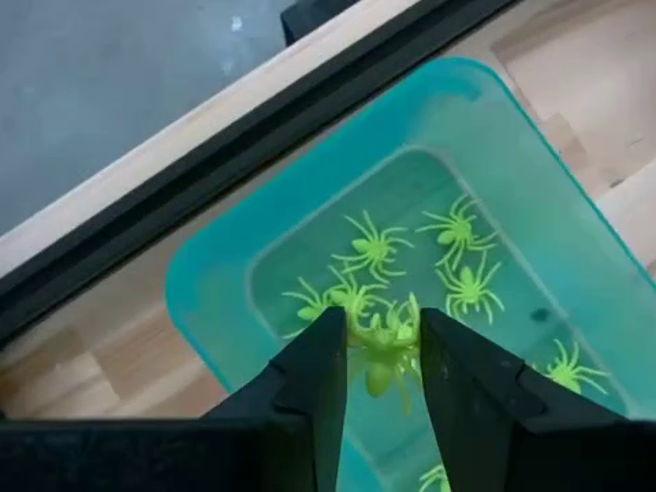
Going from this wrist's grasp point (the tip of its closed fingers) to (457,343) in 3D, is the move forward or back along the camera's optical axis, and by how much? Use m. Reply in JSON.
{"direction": "back", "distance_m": 0.026}

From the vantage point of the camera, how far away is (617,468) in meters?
0.040

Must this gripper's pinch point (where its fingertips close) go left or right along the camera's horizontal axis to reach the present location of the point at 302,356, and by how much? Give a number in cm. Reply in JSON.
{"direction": "left", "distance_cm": 1.9}

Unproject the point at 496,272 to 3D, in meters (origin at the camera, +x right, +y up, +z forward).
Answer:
(0.076, -0.012, 0.196)

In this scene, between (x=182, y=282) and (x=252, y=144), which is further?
(x=252, y=144)

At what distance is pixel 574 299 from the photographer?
0.640ft

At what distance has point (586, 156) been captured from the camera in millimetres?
199

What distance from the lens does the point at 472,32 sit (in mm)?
202

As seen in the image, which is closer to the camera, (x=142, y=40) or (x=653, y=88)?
(x=653, y=88)

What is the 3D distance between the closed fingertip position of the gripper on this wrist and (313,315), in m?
0.091

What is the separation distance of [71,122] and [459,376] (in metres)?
1.130

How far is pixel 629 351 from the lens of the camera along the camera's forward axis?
0.194m

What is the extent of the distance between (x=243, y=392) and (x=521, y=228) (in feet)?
0.553

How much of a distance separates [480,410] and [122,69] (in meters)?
1.113

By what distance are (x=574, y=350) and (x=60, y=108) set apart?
3.694 feet

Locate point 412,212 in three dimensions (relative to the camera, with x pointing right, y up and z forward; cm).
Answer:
(3.8, 1.5, 19.9)

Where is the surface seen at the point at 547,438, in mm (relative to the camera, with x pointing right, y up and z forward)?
(26, -23, 51)

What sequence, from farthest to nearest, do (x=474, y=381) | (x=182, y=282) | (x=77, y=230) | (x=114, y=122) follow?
(x=114, y=122) > (x=77, y=230) > (x=182, y=282) > (x=474, y=381)

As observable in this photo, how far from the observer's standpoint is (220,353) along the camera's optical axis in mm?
174

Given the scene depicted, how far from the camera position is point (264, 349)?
0.643 feet

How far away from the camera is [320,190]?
0.198 metres

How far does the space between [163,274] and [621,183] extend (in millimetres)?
214

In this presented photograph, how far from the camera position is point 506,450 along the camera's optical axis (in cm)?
6.1

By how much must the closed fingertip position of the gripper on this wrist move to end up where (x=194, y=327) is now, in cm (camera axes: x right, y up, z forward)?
(-5.9, -0.8, 4.3)

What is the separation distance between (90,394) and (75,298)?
44mm

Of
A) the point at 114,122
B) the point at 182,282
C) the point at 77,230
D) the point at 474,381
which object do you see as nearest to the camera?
the point at 474,381

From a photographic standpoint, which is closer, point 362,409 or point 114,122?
point 362,409
